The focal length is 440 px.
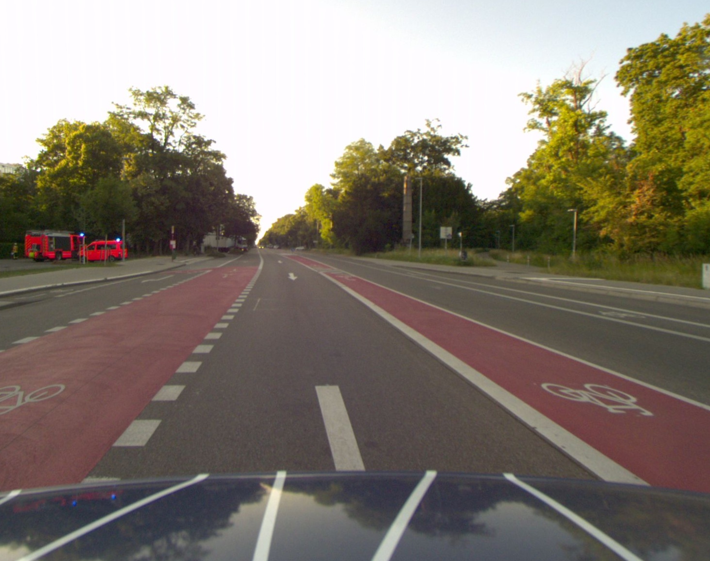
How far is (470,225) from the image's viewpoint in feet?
213

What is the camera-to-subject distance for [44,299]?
1364 centimetres

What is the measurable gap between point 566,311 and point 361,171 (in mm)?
62731

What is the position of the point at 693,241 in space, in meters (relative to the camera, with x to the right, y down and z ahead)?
(18.60, -2.35, 28.50)

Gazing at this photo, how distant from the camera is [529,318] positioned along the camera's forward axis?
446 inches

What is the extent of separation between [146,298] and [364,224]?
2077 inches

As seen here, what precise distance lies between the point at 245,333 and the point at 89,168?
5526 cm

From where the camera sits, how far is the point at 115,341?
7389 millimetres

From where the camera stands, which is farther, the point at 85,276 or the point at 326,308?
the point at 85,276

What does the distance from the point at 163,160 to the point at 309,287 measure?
40092mm

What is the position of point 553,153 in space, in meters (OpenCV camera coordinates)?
(22.43, -15.00, 55.50)

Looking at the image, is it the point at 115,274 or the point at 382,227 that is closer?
the point at 115,274

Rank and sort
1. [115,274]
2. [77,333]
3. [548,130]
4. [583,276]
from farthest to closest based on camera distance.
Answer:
[548,130] > [583,276] > [115,274] > [77,333]

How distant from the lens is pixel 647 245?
33.7 metres

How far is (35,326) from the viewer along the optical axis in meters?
8.81

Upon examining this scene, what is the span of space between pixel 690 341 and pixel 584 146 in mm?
54834

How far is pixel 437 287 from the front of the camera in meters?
18.9

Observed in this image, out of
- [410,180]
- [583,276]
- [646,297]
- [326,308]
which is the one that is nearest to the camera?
[326,308]

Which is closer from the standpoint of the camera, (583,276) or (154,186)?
(583,276)

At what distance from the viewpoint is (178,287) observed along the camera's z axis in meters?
17.0

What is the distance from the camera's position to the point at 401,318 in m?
10.3

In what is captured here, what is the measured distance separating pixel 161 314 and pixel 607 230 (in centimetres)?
3414

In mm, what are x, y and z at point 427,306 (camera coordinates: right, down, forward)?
(1860, 684, 12927)
